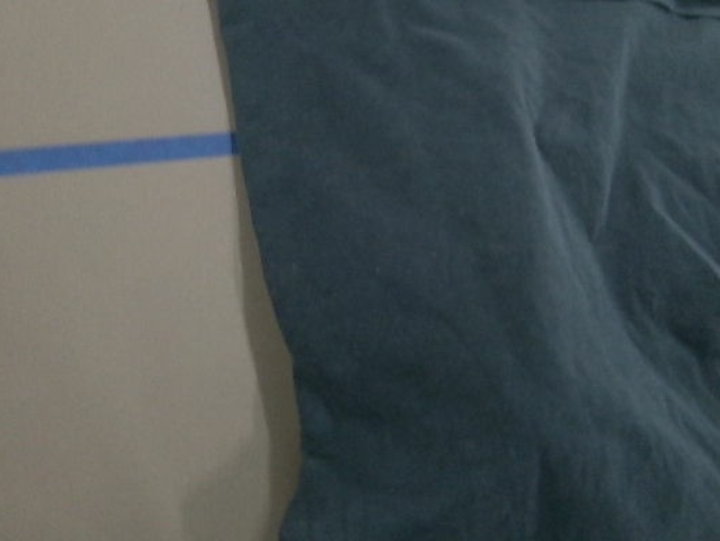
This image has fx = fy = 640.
[request] How far into the scene is the point at (606, 480), counting from the camera?
[reply] 20.9 cm
[request] What depth would a depth sensor at the camera report for the point at (693, 308)?
[reply] 25.5 cm
[request] How far apart are the point at (174, 22) and the point at (606, 480) in real space, point to point?
[reply] 23.0 cm
